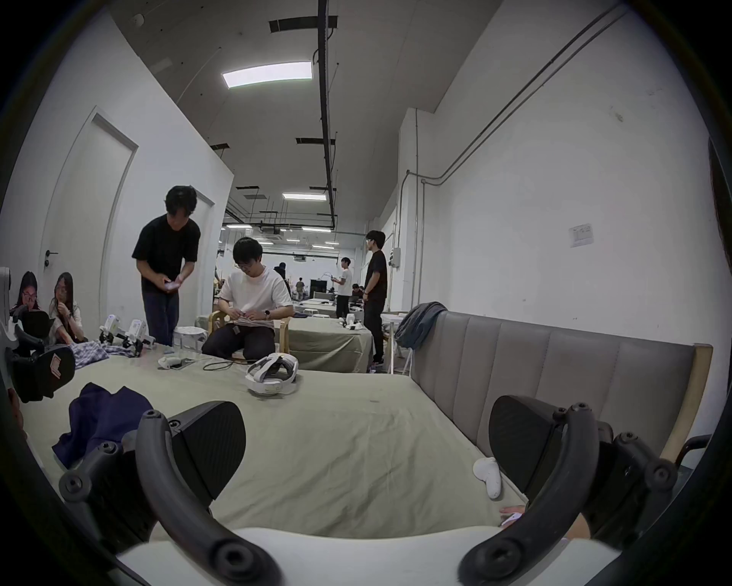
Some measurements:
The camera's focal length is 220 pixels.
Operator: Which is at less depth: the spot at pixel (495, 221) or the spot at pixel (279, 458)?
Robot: The spot at pixel (279, 458).
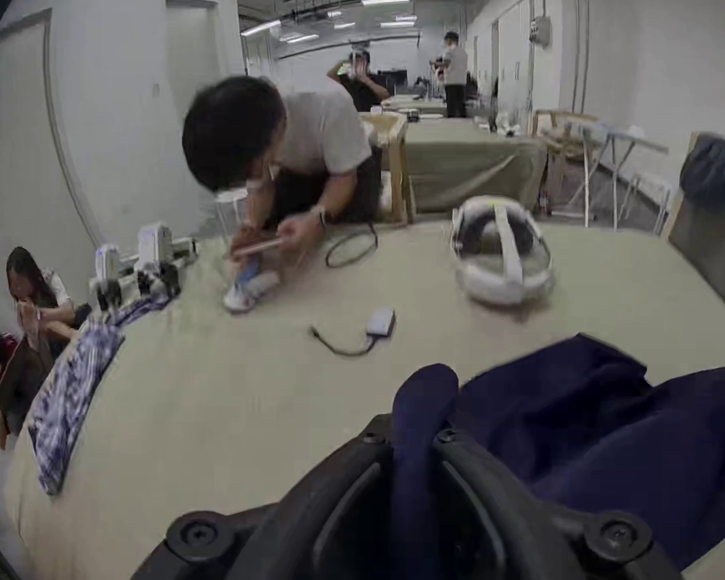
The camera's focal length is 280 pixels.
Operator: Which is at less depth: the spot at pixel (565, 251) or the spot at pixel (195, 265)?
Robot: The spot at pixel (565, 251).
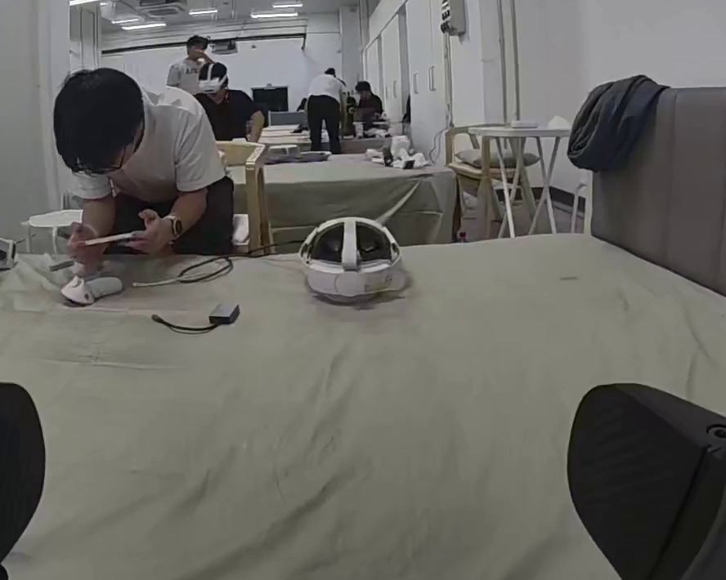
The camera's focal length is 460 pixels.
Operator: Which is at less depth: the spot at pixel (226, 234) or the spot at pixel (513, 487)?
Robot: The spot at pixel (513, 487).
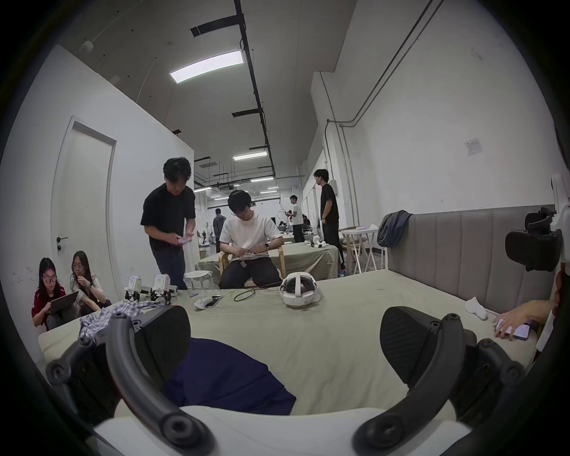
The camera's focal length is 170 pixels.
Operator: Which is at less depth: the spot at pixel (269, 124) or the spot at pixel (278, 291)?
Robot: The spot at pixel (278, 291).
